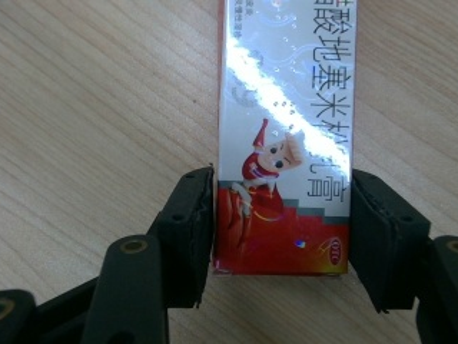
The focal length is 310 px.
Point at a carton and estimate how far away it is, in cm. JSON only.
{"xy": [284, 122], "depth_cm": 8.7}
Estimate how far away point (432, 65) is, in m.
0.117
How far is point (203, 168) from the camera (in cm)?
11.3
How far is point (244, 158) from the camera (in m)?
0.088
